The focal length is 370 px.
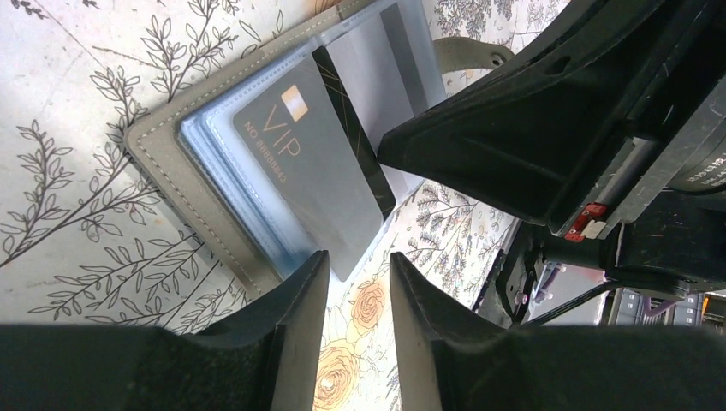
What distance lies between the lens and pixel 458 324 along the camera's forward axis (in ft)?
0.245

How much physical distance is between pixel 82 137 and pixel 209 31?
5.3 cm

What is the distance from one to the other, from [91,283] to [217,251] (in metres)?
0.037

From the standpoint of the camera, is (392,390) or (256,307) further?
(392,390)

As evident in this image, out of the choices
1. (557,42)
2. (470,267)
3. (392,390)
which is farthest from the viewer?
(470,267)

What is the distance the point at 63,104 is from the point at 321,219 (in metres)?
0.089

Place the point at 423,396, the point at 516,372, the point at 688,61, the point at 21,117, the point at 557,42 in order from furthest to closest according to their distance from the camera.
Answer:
the point at 557,42
the point at 688,61
the point at 21,117
the point at 423,396
the point at 516,372

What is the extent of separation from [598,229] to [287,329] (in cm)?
13.3

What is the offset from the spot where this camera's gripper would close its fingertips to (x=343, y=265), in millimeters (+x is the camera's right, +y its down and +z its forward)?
(-7, 6, 14)

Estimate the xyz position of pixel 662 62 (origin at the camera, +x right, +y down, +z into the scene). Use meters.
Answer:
(0.095, -0.047, 0.116)

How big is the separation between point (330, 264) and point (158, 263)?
6.5 centimetres

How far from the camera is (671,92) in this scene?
123mm

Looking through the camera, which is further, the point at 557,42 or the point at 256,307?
the point at 557,42

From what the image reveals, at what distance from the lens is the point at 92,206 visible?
0.104 m

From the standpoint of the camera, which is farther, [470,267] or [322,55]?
[470,267]

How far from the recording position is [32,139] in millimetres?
93

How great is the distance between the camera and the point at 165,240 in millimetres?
120

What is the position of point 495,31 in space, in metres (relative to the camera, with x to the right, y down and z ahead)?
(0.101, -0.137, 0.282)

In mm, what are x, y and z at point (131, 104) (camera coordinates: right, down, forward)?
(-69, -31, 108)

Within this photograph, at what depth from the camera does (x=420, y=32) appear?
18.3cm

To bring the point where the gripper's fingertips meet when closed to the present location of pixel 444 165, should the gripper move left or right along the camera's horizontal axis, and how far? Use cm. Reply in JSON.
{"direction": "right", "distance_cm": 3.8}

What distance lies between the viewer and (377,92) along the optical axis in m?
0.168

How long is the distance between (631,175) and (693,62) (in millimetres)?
39

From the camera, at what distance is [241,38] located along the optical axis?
0.432 feet

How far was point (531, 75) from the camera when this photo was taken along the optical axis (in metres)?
0.136

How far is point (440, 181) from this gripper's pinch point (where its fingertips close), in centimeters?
5.3

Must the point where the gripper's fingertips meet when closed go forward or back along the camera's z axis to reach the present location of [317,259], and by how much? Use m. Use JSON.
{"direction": "back", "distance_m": 0.020}
